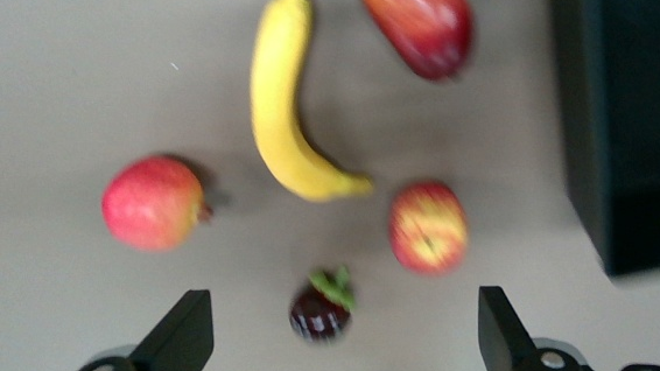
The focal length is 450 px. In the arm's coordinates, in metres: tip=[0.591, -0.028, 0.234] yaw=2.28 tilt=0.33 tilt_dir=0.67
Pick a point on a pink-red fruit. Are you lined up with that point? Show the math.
Pink-red fruit: pixel (153, 202)
Where the gripper would land: (367, 83)
Gap right in the picture ≈ -0.172 m
Gap up in the picture ≈ -0.076 m
Picture right, in the arm's axes = (cos(yaw), sin(yaw)) = (cos(2.28), sin(2.28)) = (-0.651, 0.759)
Picture up, in the arm's axes = (-sin(yaw), cos(yaw)) = (-0.759, -0.651)
Move = gap right × picture right + gap up × picture up = -0.172 × (-0.651, 0.759) + (-0.076) × (-0.759, -0.651) = (0.170, -0.081) m
Goal = tip + move = (0.591, -0.028) + (0.170, -0.081) = (0.761, -0.109) m
Distance to move = √(0.170² + (-0.081)²) = 0.188 m
Lined up (within 0.02 m)? 0.188 ≥ 0.02, so no
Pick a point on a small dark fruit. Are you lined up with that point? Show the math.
Small dark fruit: pixel (321, 310)
Where the gripper would land: (367, 83)
Gap right in the picture ≈ -0.047 m
Gap up in the picture ≈ -0.210 m
Picture right, in the arm's axes = (cos(yaw), sin(yaw)) = (cos(2.28), sin(2.28)) = (-0.651, 0.759)
Picture up, in the arm's axes = (-sin(yaw), cos(yaw)) = (-0.759, -0.651)
Move = gap right × picture right + gap up × picture up = -0.047 × (-0.651, 0.759) + (-0.210) × (-0.759, -0.651) = (0.190, 0.101) m
Goal = tip + move = (0.591, -0.028) + (0.190, 0.101) = (0.781, 0.073) m
Distance to move = √(0.190² + 0.101²) = 0.215 m
Lined up (within 0.02 m)? 0.215 ≥ 0.02, so no
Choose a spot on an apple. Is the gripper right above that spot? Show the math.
Apple: pixel (428, 228)
Where the gripper would land: (367, 83)
Gap right in the picture ≈ 0.050 m
Gap up in the picture ≈ -0.105 m
Picture right, in the arm's axes = (cos(yaw), sin(yaw)) = (cos(2.28), sin(2.28)) = (-0.651, 0.759)
Picture up, in the arm's axes = (-sin(yaw), cos(yaw)) = (-0.759, -0.651)
Move = gap right × picture right + gap up × picture up = 0.050 × (-0.651, 0.759) + (-0.105) × (-0.759, -0.651) = (0.047, 0.106) m
Goal = tip + move = (0.591, -0.028) + (0.047, 0.106) = (0.638, 0.078) m
Distance to move = √(0.047² + 0.106²) = 0.116 m
Lined up (within 0.02 m)? 0.116 ≥ 0.02, so no
